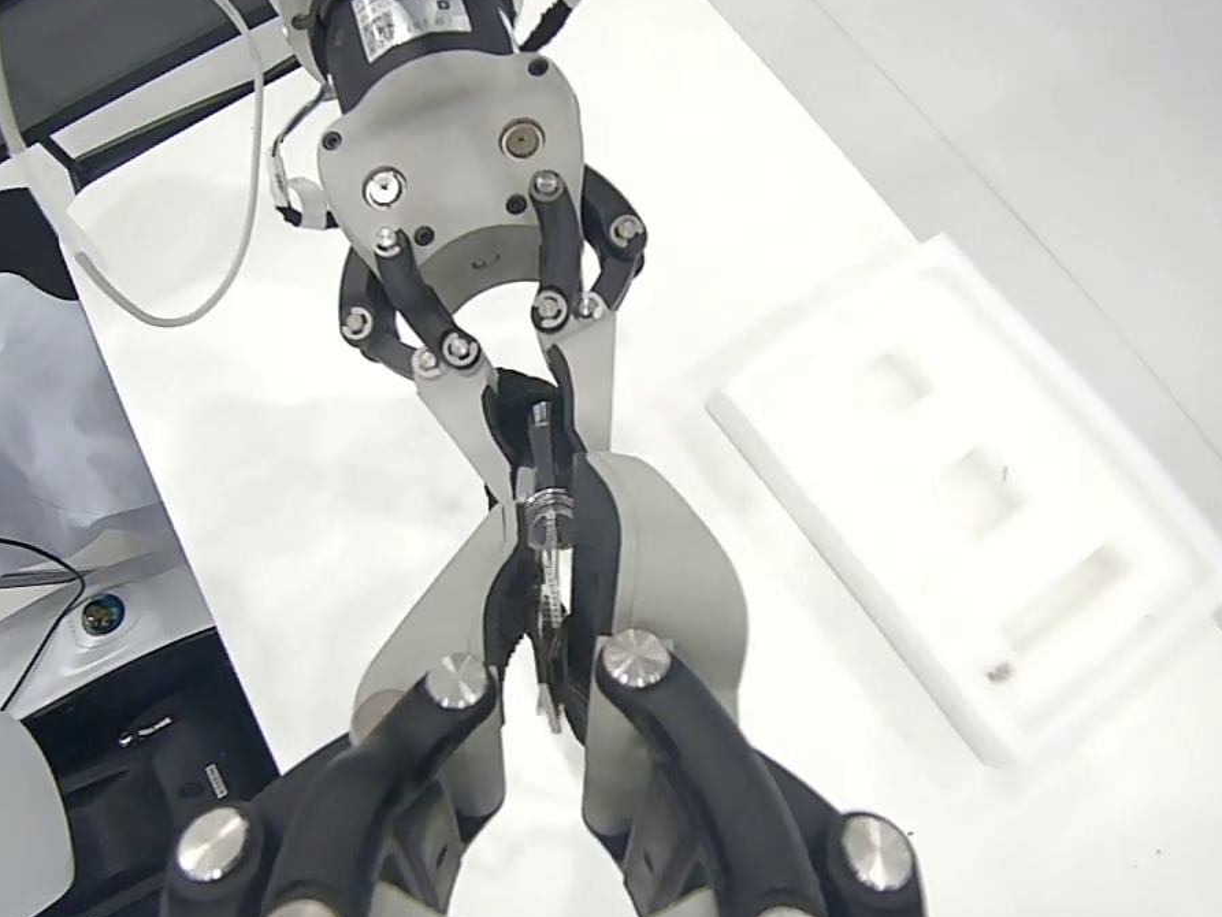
Q1. Could you tell me how long the white foam tray is in the real world, in inches? Roughly is fine. Leave out the unit.
A1. 12

